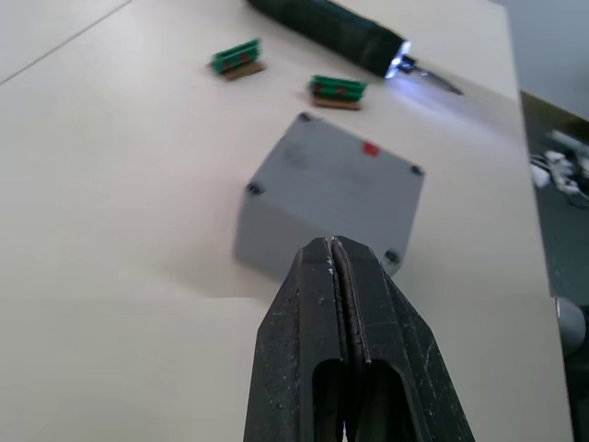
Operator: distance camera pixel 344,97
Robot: I'd estimate 28.6 cm.
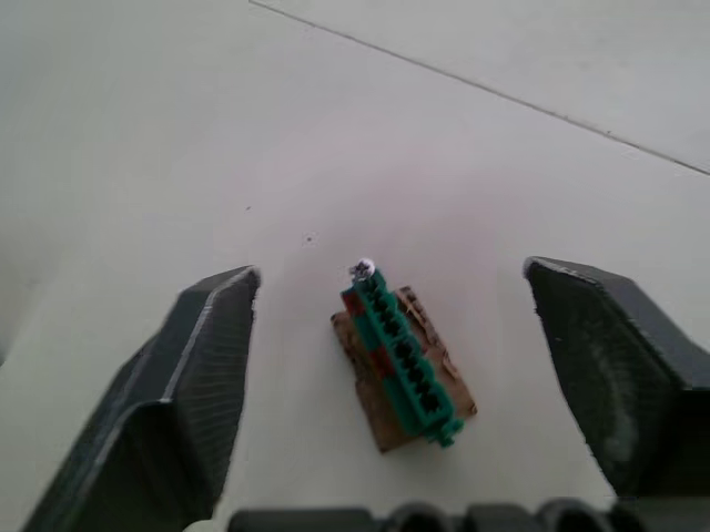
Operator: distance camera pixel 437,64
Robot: I'd estimate 18.1 cm.
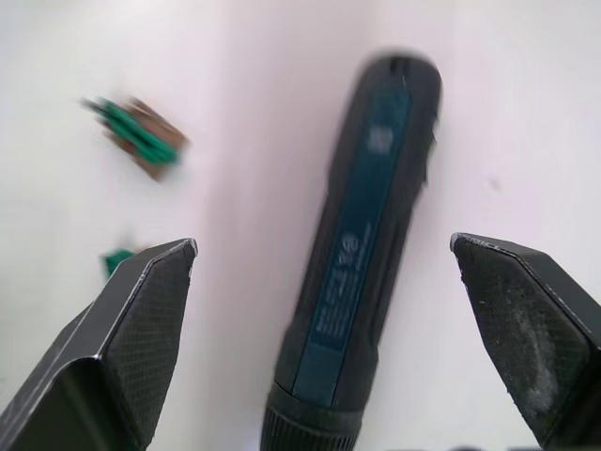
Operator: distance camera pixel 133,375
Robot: I'd estimate 6.4 cm.
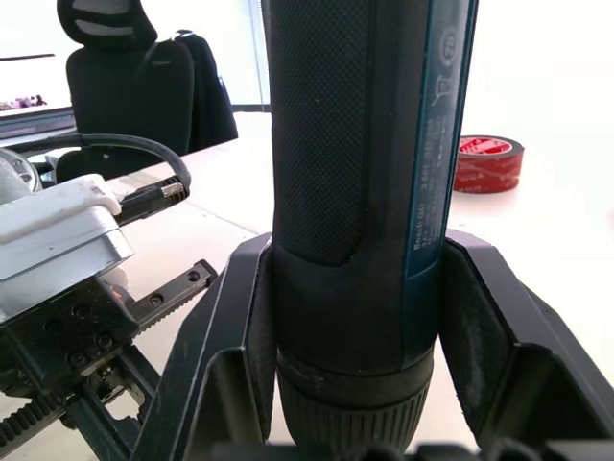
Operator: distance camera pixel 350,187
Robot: I'd estimate 6.4 cm.
